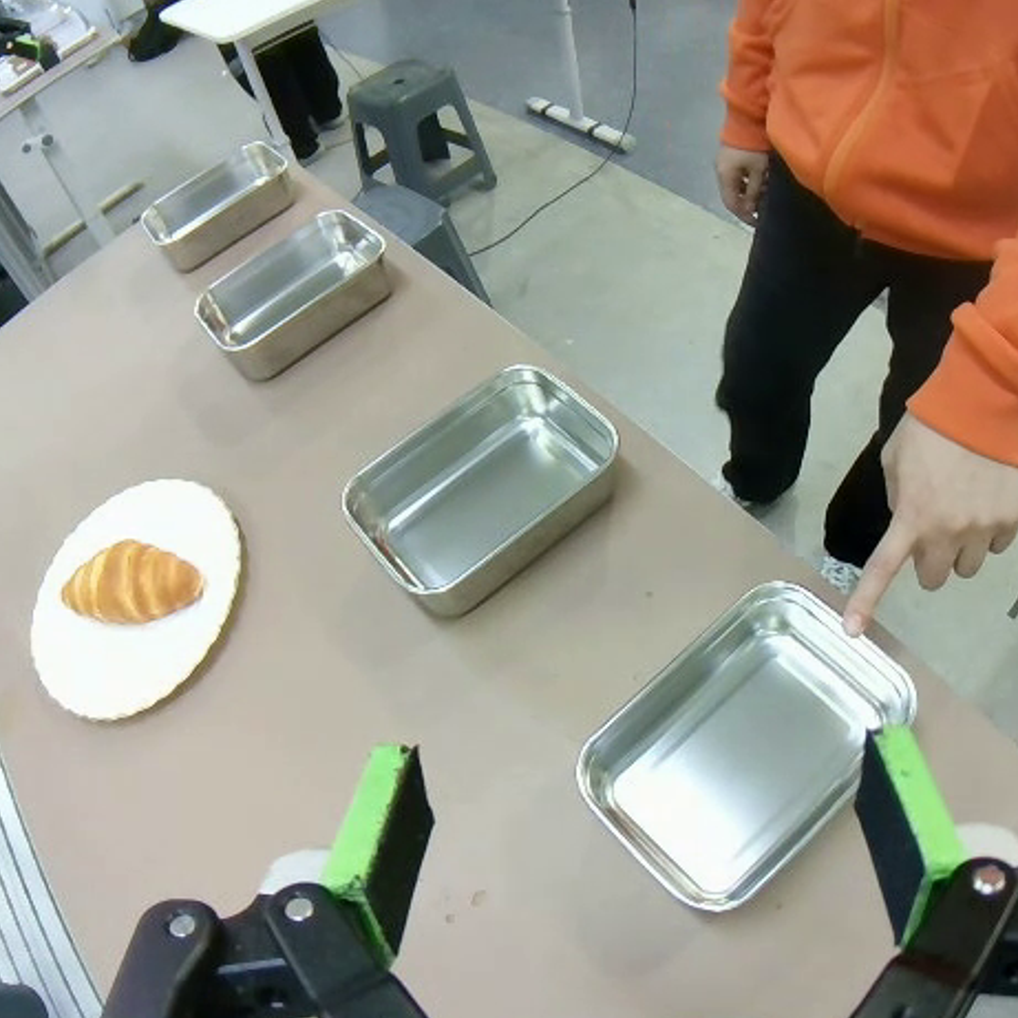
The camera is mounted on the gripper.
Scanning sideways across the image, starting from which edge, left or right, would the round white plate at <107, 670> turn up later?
right
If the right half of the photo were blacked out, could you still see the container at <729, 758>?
no
